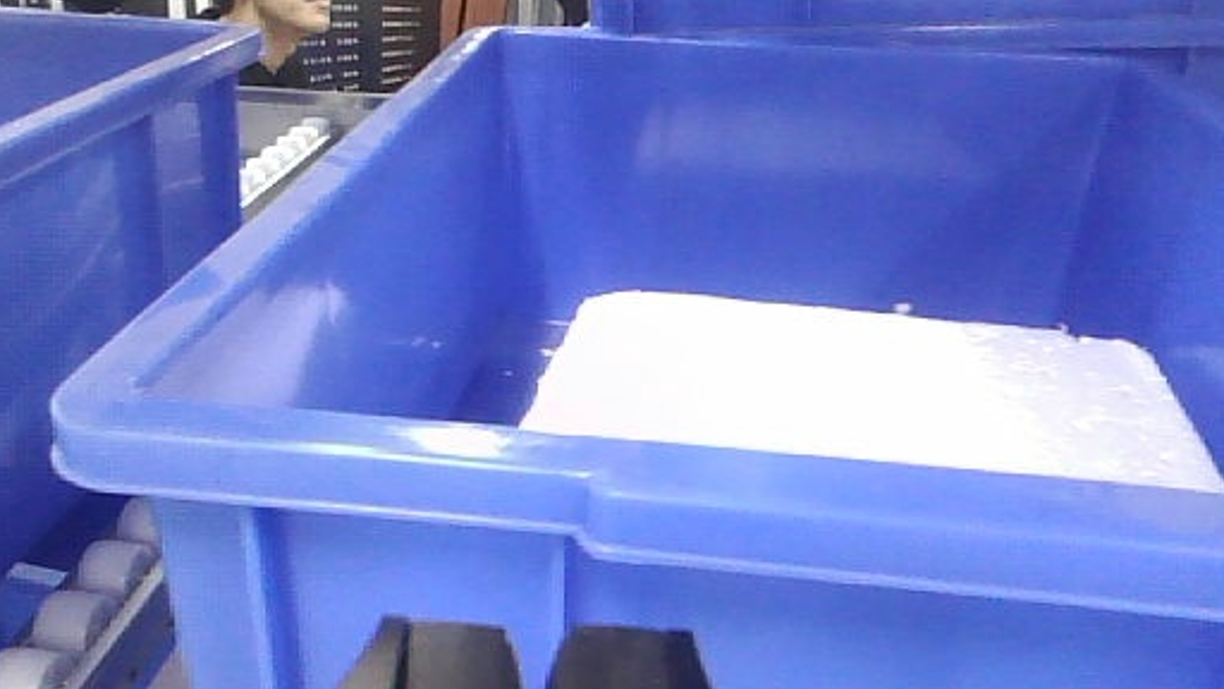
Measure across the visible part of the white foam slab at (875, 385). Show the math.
True size ≈ 23.8 cm
Endpoints: (554, 357), (1185, 413)
Size in the image = sqrt((1185 - 554)^2 + (413 - 357)^2) = 633 px
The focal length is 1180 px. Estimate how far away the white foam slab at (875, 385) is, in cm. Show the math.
Depth = focal length * true size / size in the image = 1180 * 23.8 / 633 = 44.4 cm
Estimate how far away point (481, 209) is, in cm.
60.9
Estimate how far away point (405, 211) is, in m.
0.452
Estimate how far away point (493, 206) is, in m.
0.636
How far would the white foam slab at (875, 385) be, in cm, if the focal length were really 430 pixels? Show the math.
Depth = focal length * true size / size in the image = 430 * 23.8 / 633 = 16.2 cm
